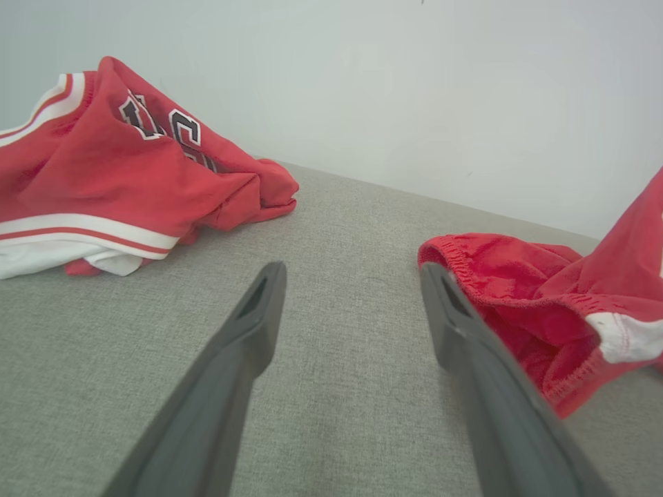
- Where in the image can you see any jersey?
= x=92, y=166
